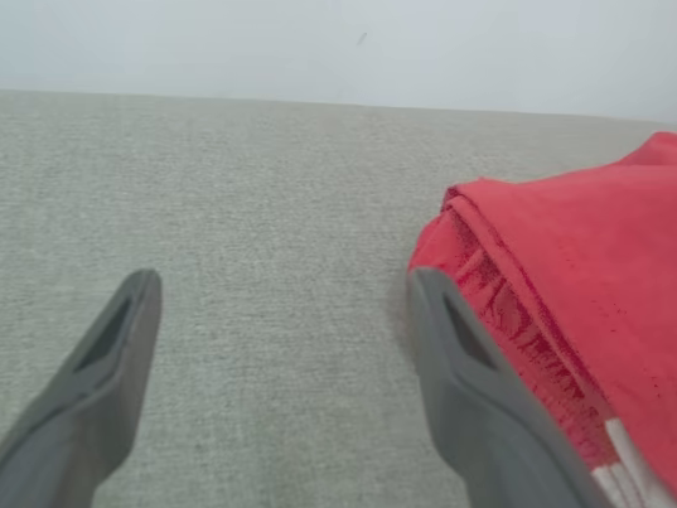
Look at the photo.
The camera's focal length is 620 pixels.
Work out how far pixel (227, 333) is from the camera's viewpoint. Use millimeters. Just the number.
197
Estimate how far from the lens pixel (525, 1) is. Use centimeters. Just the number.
57.4
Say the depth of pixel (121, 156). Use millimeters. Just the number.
277
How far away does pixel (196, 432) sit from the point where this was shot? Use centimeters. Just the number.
16.6
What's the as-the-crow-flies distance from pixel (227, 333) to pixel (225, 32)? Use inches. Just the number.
15.2
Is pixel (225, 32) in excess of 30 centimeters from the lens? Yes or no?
Yes.
